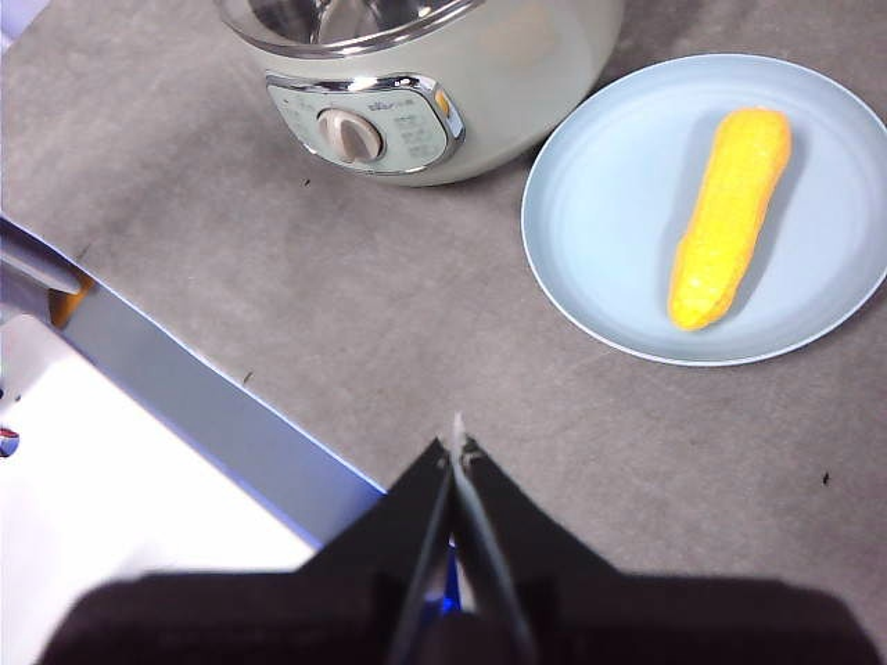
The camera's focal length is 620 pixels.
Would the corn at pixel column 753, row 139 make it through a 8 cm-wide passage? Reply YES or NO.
YES.

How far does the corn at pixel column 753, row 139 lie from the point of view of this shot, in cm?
~33.4 cm.

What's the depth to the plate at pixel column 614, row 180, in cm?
~39.3 cm.

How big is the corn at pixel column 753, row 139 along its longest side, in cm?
~12.7 cm.

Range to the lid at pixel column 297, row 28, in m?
~0.403 m.

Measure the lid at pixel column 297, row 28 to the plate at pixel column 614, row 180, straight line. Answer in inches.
~8.9 in.

